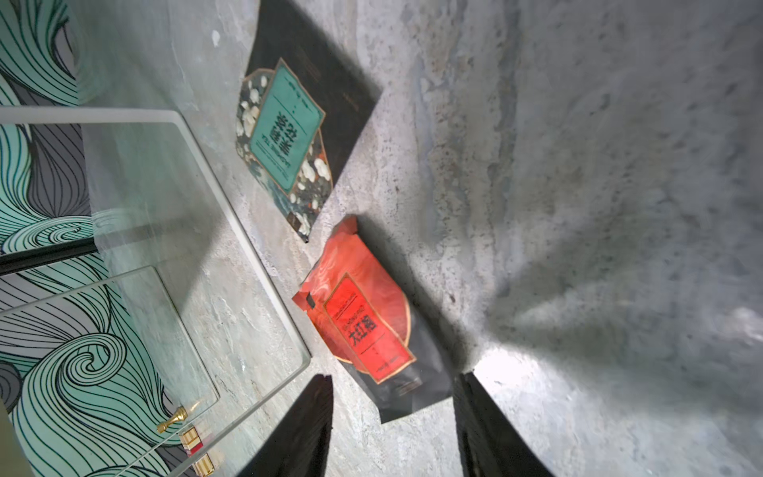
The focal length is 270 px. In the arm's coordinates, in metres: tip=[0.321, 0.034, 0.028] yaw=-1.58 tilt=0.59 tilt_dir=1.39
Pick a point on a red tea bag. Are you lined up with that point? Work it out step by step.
Red tea bag: at (358, 313)
Going straight down, the gripper lands at: (419, 347)
Error right in the picture: about -0.031 m
Error up in the picture: about 0.004 m
Picture right, in the arm's axes = (cos(yaw), sin(yaw)) = (cos(-1.58), sin(-1.58)) = (-0.009, -1.000)
Picture up, in the arm's axes = (-sin(yaw), cos(yaw)) = (1.000, -0.009)
Move = error right * picture right + error up * picture up = -0.031 * (-0.009, -1.000) + 0.004 * (1.000, -0.009) = (0.004, 0.031) m
Goal = tip + move = (0.321, 0.034) + (0.004, 0.031) = (0.325, 0.065) m
Length of the move = sqrt(0.004^2 + 0.031^2) = 0.031 m
Lined up (within 0.02 m)? 0.031 >= 0.02, so no
